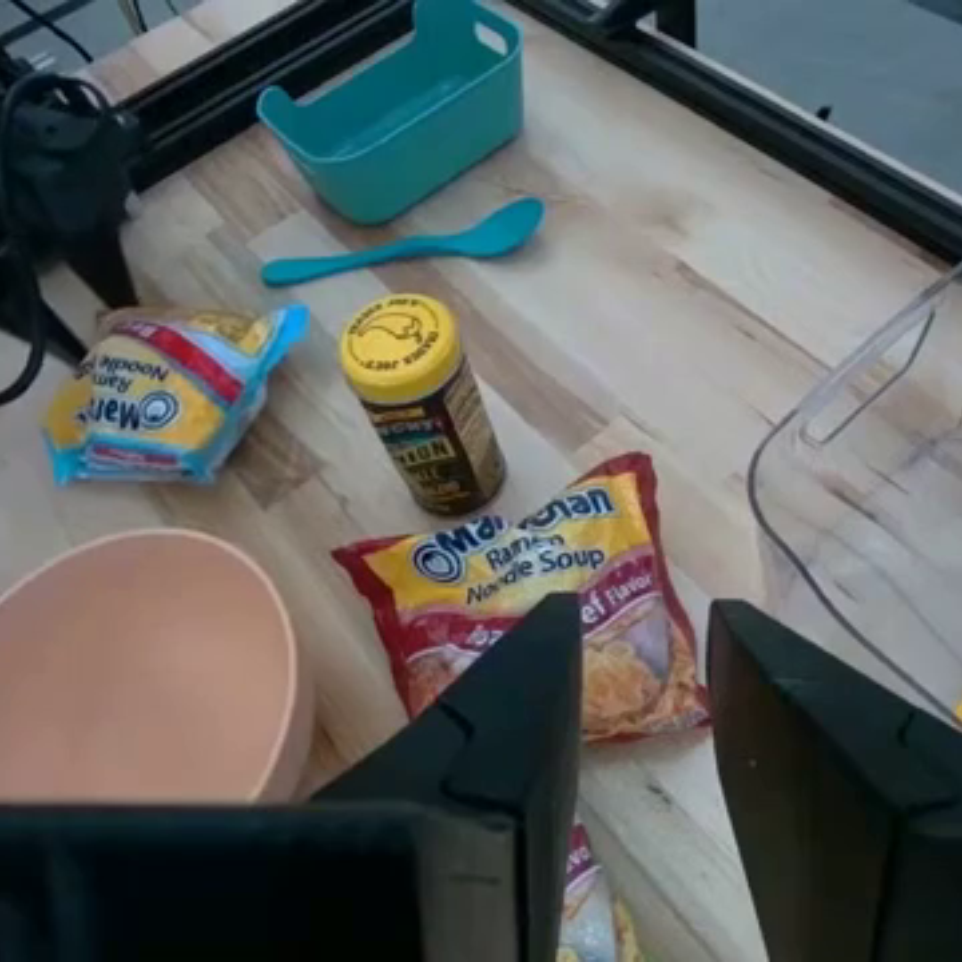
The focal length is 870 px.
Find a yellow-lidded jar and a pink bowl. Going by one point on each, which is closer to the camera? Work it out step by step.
Yellow-lidded jar: at (402, 356), depth: about 33.7 cm
Pink bowl: at (118, 693), depth: about 37.5 cm
Compare the depths: 33.7 < 37.5
Answer: yellow-lidded jar
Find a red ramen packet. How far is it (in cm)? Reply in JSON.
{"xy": [450, 583], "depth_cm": 35.1}
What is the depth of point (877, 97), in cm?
183.1
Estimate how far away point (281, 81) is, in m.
0.618
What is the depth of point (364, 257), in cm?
52.2
